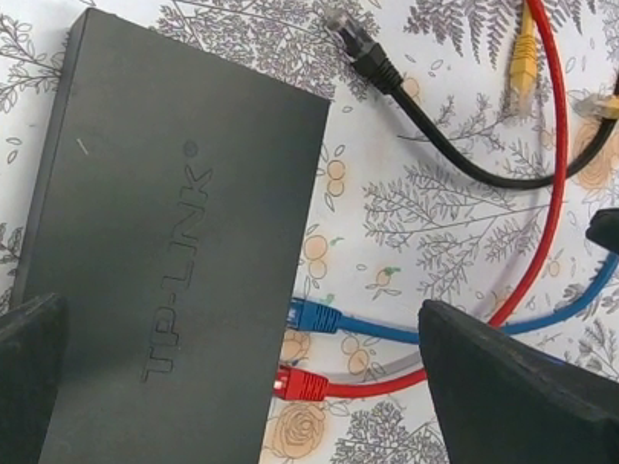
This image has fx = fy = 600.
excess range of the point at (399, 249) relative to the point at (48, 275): 4.6 inches
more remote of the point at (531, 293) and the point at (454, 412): The point at (531, 293)
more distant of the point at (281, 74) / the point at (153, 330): The point at (281, 74)
